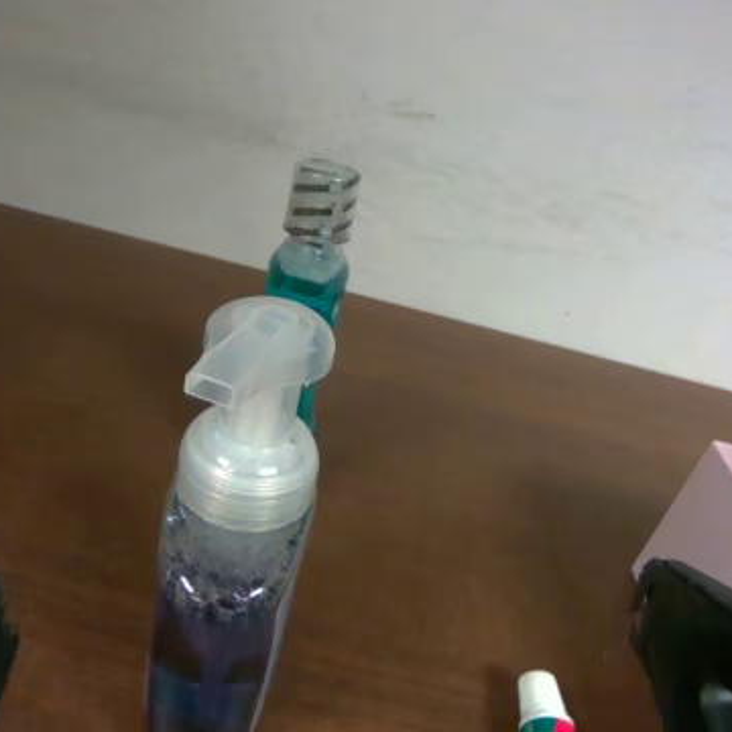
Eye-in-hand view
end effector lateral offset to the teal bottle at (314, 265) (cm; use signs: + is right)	-0.8
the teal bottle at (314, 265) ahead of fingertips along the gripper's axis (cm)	22.5
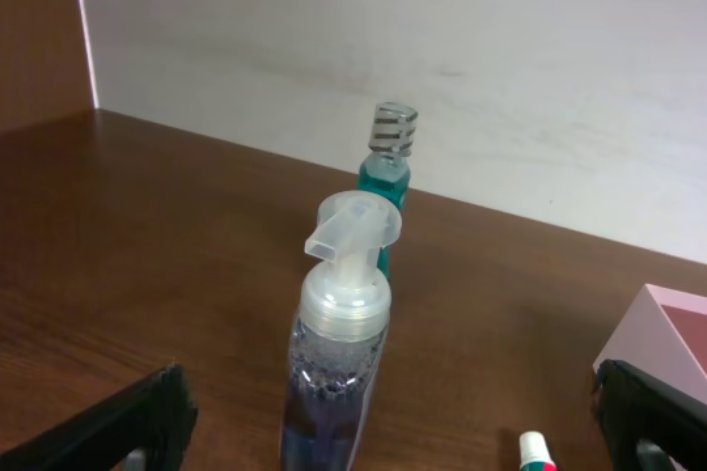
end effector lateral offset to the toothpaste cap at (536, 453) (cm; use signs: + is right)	8.7
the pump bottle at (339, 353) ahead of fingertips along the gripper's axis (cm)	6.2
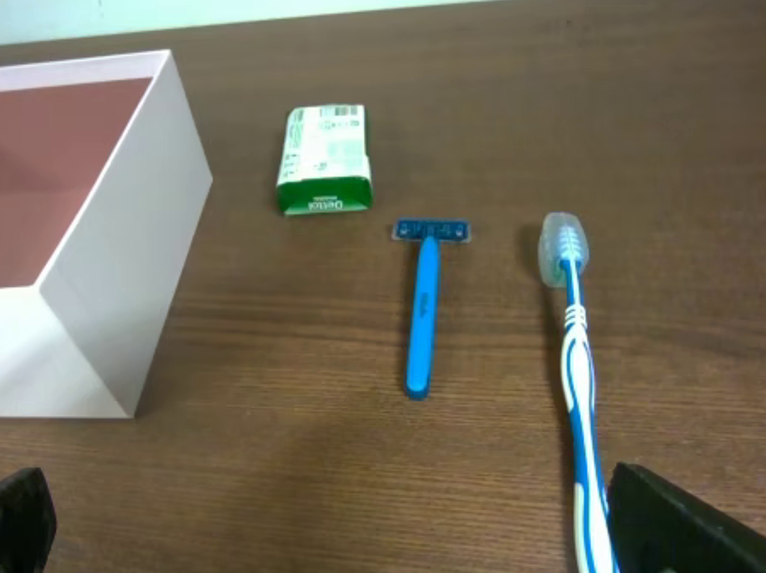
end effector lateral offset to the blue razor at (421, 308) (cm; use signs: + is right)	4.9
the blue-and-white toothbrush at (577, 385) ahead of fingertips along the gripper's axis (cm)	12.3
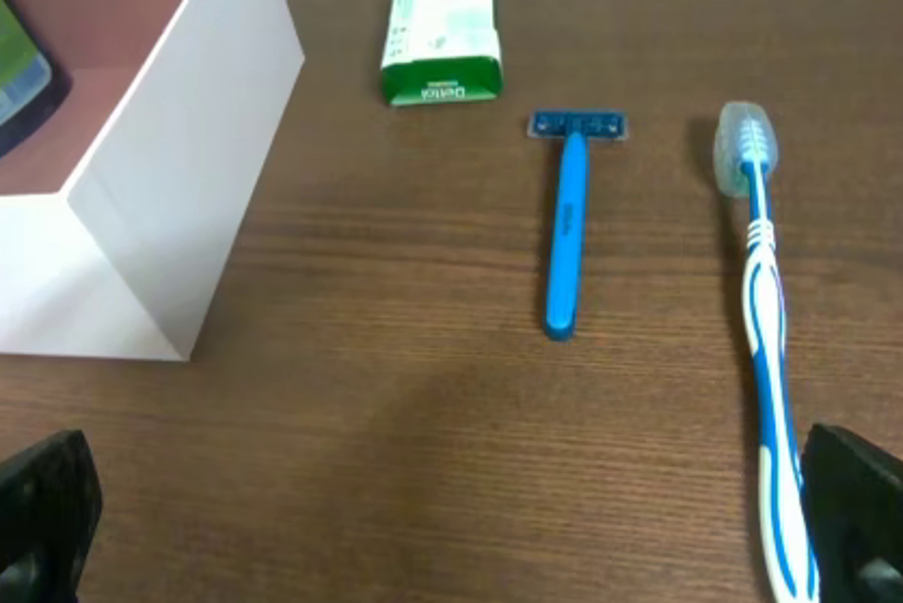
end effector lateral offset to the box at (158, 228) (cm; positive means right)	-9.5
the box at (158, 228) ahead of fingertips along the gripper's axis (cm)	14.5
